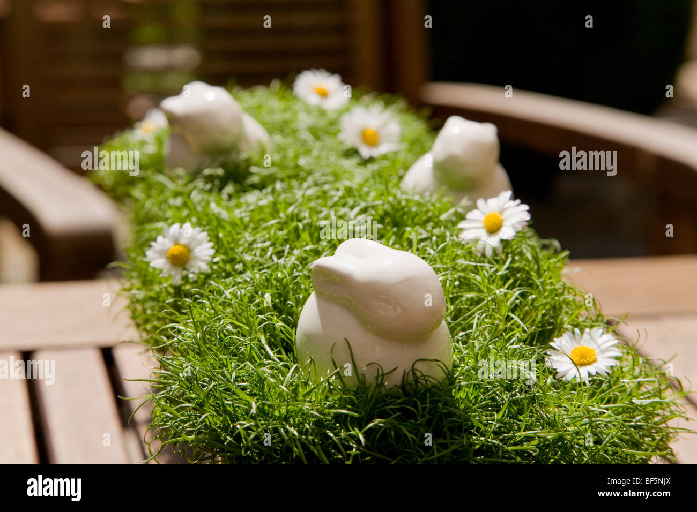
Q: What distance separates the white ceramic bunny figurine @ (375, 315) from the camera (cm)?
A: ~44 centimeters
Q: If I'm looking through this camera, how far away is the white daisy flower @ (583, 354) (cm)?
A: ~50 centimeters
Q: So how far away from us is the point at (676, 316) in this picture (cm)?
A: ~66 centimeters
